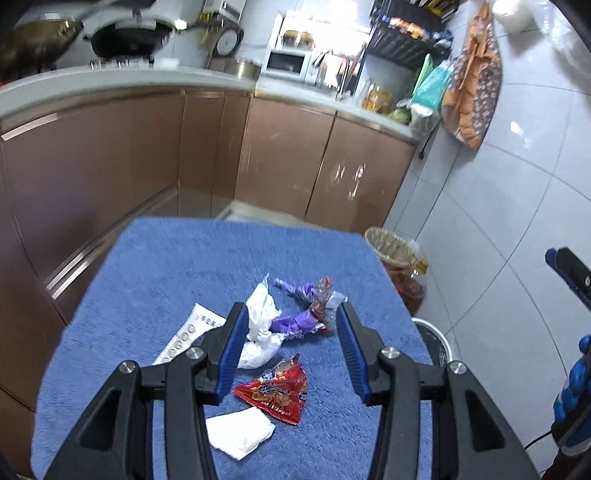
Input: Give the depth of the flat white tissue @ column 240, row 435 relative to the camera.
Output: roughly 178 millimeters
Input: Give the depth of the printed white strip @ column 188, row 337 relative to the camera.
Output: roughly 247 millimeters
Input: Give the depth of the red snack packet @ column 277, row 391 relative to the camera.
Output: roughly 225 millimeters
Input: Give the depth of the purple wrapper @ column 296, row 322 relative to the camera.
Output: roughly 319 millimeters
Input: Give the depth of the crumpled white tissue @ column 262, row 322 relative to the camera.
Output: roughly 281 millimeters
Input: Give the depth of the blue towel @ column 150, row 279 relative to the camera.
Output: roughly 340 millimeters
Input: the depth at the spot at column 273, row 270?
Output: roughly 439 millimeters
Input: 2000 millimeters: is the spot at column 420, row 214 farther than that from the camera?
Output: no
